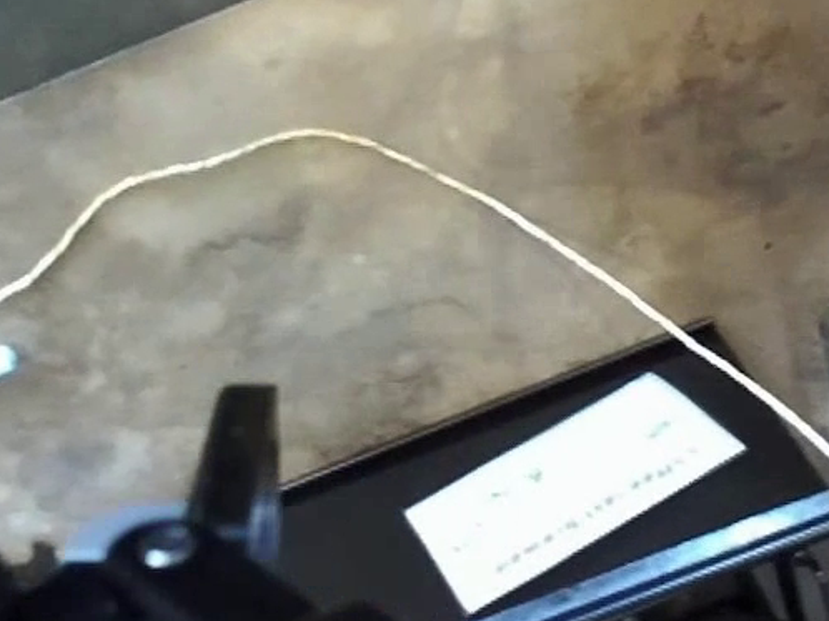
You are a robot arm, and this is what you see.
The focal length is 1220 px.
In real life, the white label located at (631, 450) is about 0.095m long.
